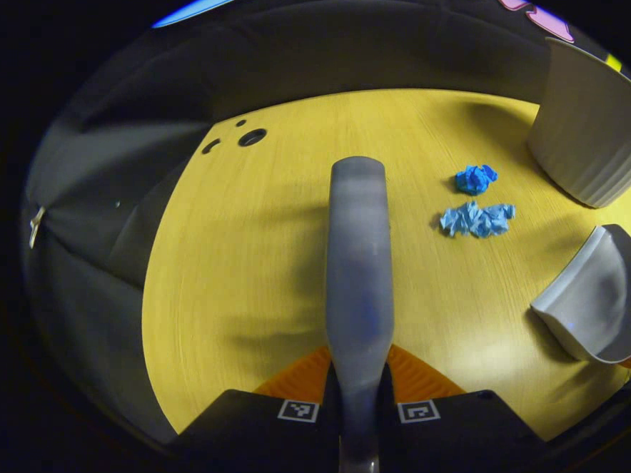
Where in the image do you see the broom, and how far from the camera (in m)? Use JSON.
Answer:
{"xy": [360, 267], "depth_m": 0.106}

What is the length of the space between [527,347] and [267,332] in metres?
0.237

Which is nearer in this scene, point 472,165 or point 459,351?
point 459,351

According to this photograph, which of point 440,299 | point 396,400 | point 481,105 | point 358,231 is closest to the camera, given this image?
point 396,400

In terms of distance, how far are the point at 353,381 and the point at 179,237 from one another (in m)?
0.287

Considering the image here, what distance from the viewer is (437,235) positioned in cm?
18.9

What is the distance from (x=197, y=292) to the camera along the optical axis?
0.737ft

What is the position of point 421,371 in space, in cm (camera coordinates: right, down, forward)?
(5.1, 8.1, 9.0)

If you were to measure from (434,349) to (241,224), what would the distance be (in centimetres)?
23.9

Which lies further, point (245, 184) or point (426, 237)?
point (245, 184)

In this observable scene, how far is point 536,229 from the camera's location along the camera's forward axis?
0.519 ft

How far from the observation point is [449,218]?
0.590 ft

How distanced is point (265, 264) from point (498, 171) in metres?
0.299

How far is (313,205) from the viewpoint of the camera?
9.47 inches

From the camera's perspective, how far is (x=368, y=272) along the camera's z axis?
0.105 meters

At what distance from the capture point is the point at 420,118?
0.926 ft

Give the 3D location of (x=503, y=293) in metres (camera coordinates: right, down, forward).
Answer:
(0.162, 0.058, 0.144)

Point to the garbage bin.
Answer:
(592, 145)

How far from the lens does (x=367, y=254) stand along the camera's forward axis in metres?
0.109

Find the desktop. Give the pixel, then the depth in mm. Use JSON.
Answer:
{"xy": [247, 267], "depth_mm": 223}
